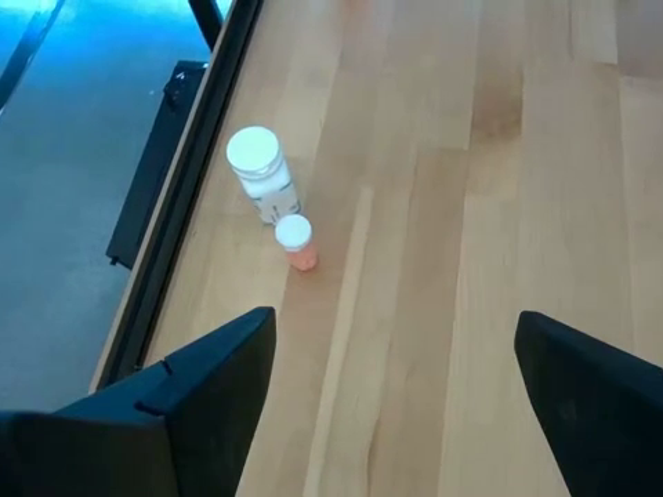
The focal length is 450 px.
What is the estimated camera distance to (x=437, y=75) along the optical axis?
45.0 cm

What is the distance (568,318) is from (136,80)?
64.65 inches

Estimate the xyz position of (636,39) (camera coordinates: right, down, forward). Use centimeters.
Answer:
(31.6, -21.8, 44.4)

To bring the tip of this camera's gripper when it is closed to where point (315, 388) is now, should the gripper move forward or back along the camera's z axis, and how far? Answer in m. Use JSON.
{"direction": "forward", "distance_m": 0.237}

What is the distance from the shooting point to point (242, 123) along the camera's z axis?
1.471 ft

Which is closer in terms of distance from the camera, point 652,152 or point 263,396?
point 263,396

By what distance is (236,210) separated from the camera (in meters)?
0.412

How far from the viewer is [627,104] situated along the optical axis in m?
0.415

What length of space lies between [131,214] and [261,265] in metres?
0.538

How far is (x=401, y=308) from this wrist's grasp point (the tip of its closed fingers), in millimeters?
259

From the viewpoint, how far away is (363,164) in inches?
16.44

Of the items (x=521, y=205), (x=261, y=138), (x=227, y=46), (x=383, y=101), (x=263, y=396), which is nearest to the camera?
(x=263, y=396)

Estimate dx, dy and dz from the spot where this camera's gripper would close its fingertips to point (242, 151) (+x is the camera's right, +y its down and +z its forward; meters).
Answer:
(-0.082, -0.092, 0.227)

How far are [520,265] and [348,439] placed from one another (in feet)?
0.647

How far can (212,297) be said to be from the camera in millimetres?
382

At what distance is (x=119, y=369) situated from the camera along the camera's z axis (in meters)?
0.356

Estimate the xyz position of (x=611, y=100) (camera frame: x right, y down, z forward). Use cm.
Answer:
(27.3, -14.5, 41.9)

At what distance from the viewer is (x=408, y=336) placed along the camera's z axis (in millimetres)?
354

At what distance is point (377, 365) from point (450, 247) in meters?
0.118

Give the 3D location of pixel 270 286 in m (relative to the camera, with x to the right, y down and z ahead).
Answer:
(-0.051, 0.032, 0.382)

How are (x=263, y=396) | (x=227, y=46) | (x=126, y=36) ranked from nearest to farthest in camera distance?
1. (x=263, y=396)
2. (x=227, y=46)
3. (x=126, y=36)

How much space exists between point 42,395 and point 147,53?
1.171m

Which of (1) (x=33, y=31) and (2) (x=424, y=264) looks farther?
(1) (x=33, y=31)

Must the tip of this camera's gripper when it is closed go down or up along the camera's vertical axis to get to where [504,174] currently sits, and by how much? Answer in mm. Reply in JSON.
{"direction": "up", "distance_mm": 88}

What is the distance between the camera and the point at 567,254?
1.201 feet

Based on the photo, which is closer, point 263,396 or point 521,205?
point 263,396

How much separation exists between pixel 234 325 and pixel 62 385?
4.394 ft
